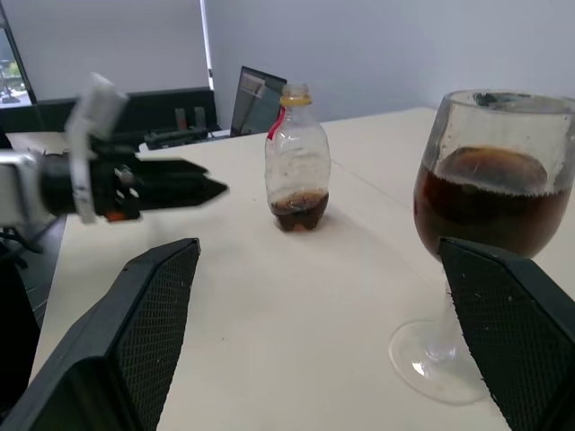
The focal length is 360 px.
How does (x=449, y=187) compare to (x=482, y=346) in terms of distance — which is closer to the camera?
(x=482, y=346)

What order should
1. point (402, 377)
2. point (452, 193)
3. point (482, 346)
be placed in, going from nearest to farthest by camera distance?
1. point (482, 346)
2. point (452, 193)
3. point (402, 377)

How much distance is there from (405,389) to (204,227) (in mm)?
266

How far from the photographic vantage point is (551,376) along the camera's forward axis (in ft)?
0.203

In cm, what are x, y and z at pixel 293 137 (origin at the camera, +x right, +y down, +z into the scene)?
(1.0, -7.6, 34.5)

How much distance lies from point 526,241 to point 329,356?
14.7cm

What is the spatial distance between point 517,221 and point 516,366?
0.350ft

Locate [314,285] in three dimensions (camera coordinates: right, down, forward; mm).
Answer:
(28, 62, 317)

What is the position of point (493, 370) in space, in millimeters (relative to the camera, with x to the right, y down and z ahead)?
(46, 34, 77)

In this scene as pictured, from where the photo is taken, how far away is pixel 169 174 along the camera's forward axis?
305 mm

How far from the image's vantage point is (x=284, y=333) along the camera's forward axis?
0.268 metres

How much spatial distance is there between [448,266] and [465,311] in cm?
1.4

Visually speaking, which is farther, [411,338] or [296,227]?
[296,227]

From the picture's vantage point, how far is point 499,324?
2.97 inches

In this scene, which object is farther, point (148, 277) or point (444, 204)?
point (444, 204)

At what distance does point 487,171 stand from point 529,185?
1.8cm

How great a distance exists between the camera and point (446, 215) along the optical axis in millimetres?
169

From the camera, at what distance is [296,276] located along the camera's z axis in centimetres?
32.9

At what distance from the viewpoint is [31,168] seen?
26.1 cm

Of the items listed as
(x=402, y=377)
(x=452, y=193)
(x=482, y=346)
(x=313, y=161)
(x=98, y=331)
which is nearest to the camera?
(x=98, y=331)

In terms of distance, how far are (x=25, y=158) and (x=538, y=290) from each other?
1.028ft

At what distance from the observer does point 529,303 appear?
2.63 inches

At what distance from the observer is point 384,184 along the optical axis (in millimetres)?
492
